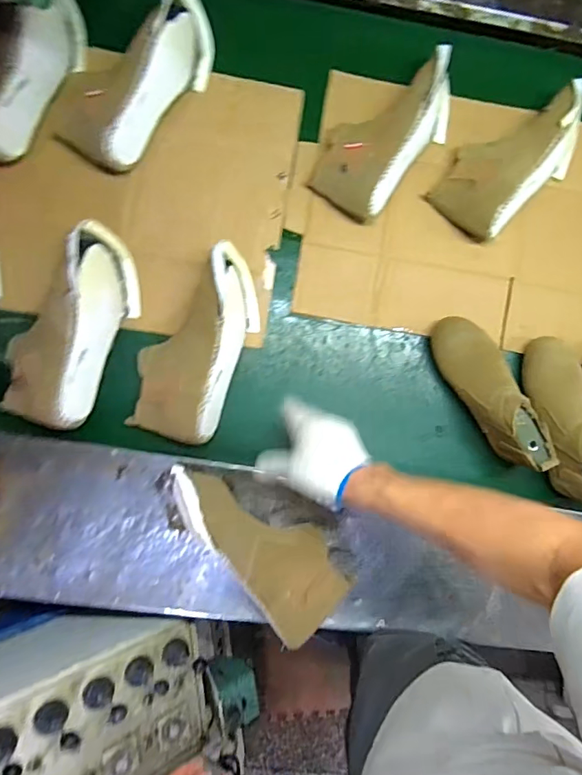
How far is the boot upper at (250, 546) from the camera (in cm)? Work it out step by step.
Edge pixels: (175, 464), (315, 633)
Actual span ≈ 30.5 cm
Span in pixels = √((315 - 175)² + (633 - 464)²) = 219 px
Focal length ≈ 470 px
Distance = focal length × actual span / span in pixels = 470 × 30.5 / 219 = 65.5 cm
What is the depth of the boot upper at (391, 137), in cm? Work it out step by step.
Edge pixels: (451, 45), (318, 195)
Actual span ≈ 31.6 cm
Span in pixels = √((451 - 318)² + (195 - 45)²) = 200 px
Distance = focal length × actual span / span in pixels = 470 × 31.6 / 200 = 74.3 cm
